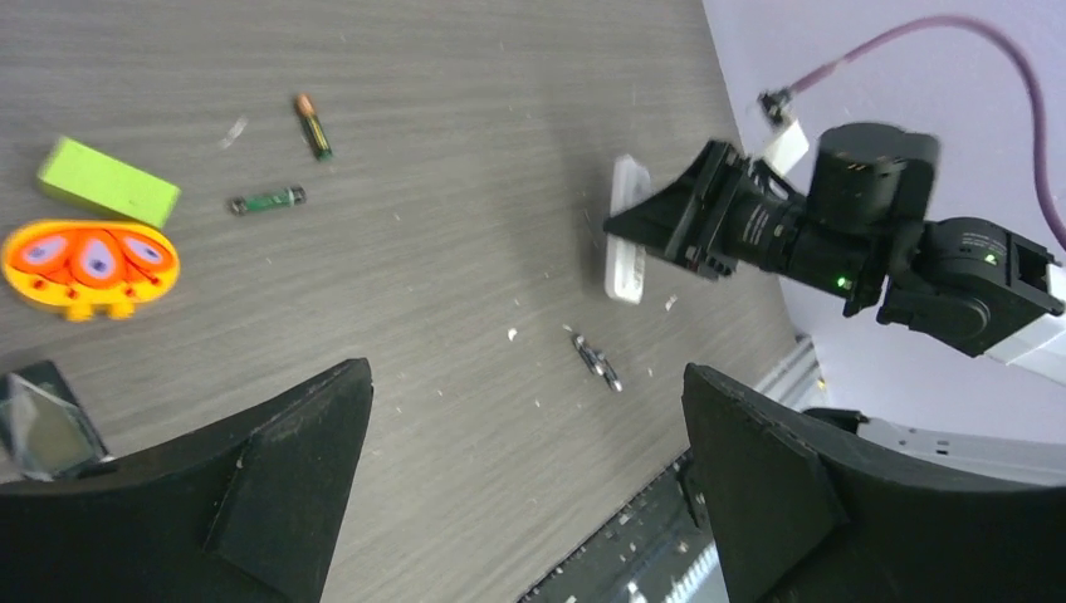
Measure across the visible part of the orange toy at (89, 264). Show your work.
Real size ≈ 4.5 cm
Endpoints: (89, 221), (89, 318)
Apparent size = 318 - 221 = 97 px
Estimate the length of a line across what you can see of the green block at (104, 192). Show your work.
Real size ≈ 2.7 cm
Endpoints: (96, 212), (118, 161)
Apparent size = √((118 - 96)² + (212 - 161)²) = 56 px
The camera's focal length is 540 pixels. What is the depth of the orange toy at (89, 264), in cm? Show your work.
Distance from the camera = focal length · real size / apparent size = 540 · 4.5 / 97 = 25.1 cm
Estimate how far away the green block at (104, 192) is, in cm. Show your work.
Distance from the camera = focal length · real size / apparent size = 540 · 2.7 / 56 = 26.0 cm
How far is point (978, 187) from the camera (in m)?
0.64
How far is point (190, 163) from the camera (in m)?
0.31
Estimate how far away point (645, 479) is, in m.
0.54
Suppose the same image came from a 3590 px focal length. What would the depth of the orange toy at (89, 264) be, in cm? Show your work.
Distance from the camera = focal length · real size / apparent size = 3590 · 4.5 / 97 = 166.5 cm
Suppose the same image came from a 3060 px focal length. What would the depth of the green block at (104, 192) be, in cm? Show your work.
Distance from the camera = focal length · real size / apparent size = 3060 · 2.7 / 56 = 147.5 cm
